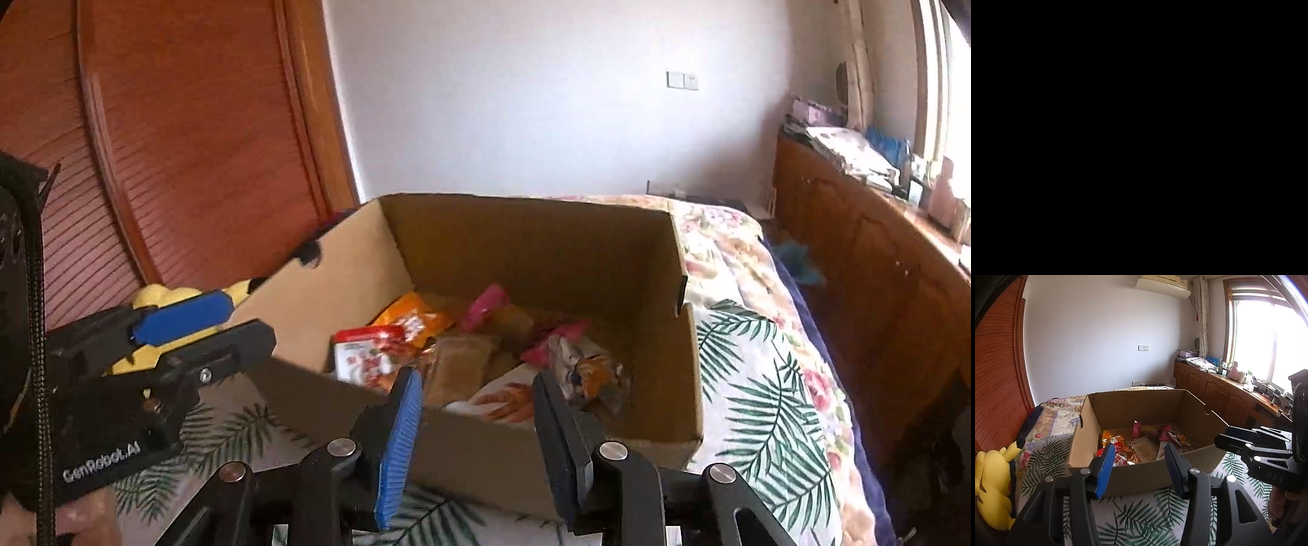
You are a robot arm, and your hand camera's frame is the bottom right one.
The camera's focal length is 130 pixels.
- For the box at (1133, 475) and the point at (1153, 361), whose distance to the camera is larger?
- The point at (1153, 361)
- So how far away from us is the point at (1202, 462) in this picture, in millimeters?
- 206 millimeters
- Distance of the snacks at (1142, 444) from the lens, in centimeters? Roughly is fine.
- 32 centimeters
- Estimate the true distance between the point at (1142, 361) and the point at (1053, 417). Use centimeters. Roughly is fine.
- 159 centimeters
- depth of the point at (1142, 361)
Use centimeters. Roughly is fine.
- 195 centimeters
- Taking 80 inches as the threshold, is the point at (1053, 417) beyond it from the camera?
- No
